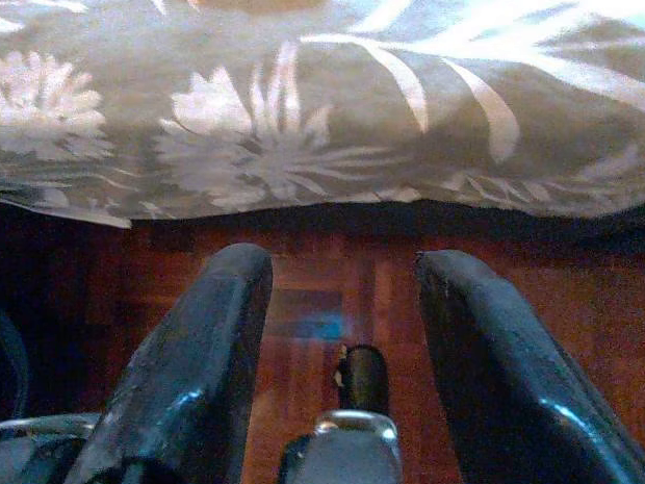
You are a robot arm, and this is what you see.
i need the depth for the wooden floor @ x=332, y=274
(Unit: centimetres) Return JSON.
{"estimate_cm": 69.0}
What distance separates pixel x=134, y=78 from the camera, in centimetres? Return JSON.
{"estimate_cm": 28.5}
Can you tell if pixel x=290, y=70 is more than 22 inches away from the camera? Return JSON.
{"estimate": false}
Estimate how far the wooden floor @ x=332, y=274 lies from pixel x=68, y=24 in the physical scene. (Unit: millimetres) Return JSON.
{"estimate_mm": 498}
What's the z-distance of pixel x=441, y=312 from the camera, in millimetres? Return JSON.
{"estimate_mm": 88}
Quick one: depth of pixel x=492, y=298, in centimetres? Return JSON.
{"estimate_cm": 7.1}
